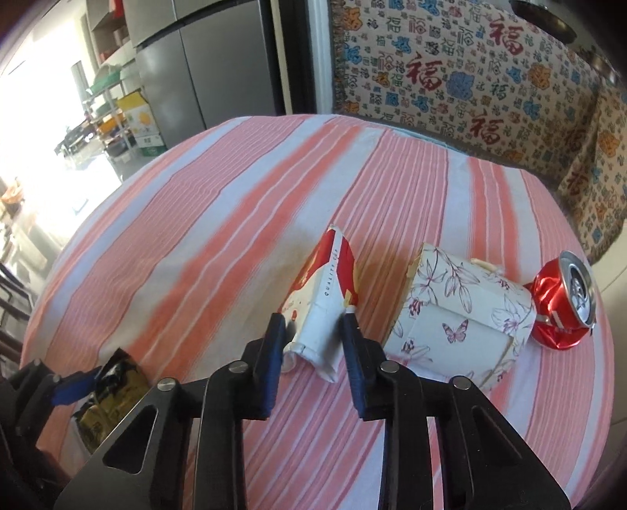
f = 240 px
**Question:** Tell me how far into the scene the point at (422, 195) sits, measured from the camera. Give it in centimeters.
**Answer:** 19.4 cm.

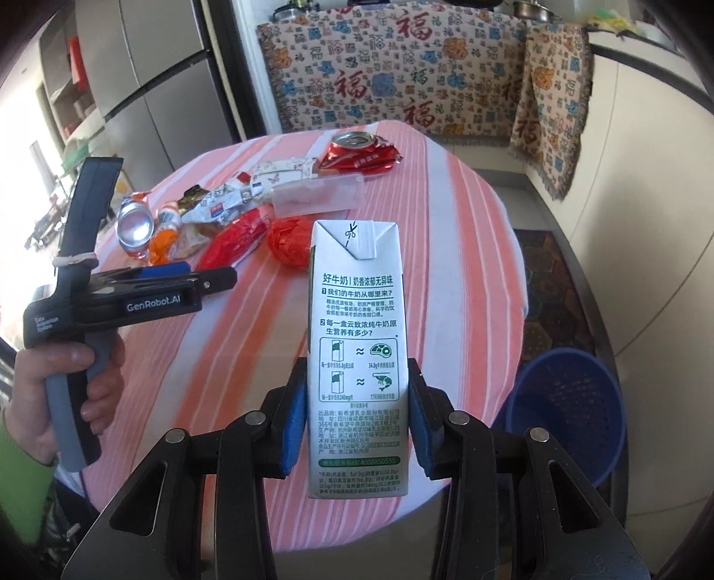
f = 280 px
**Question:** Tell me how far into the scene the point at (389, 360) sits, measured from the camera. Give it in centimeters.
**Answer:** 10.6 cm.

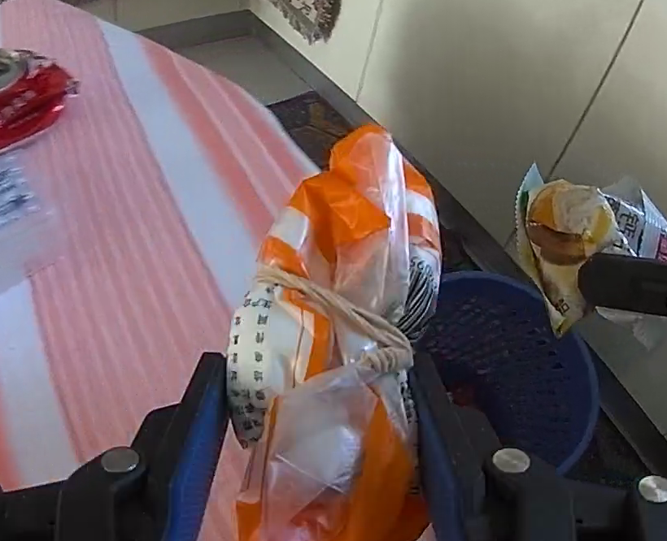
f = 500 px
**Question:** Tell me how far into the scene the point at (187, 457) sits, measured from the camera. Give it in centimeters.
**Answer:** 8.1 cm.

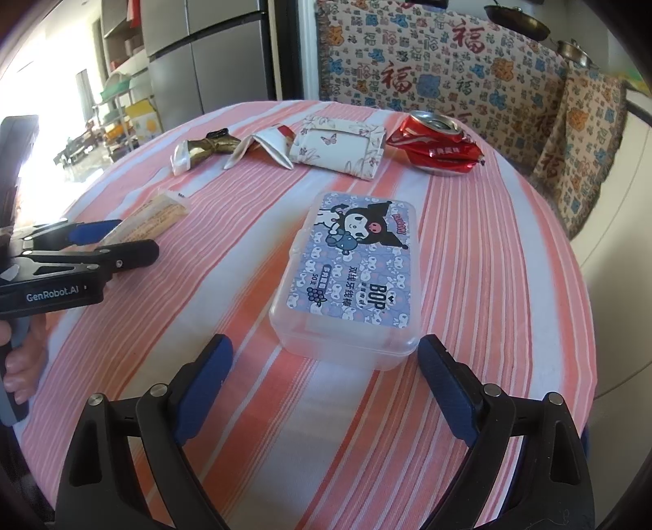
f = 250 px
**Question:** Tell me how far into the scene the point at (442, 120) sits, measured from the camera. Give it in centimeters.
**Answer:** 19.4 cm.

